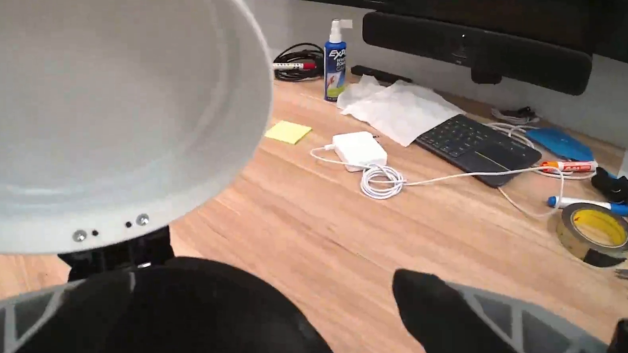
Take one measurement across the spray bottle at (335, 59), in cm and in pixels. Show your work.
Real size: about 18.7 cm
Opposite edges: (331, 101), (339, 20)
Size in the image = sqrt((339 - 331)^2 + (101 - 20)^2) = 81 px
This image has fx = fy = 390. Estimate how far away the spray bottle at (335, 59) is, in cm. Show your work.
Distance from the camera = focal length * real size / size in the image = 390 * 18.7 / 81 = 90.0 cm
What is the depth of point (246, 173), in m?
0.704
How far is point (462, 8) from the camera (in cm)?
68.7
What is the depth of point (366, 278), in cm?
48.4
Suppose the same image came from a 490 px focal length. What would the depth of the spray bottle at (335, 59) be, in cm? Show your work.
Distance from the camera = focal length * real size / size in the image = 490 * 18.7 / 81 = 113.1 cm
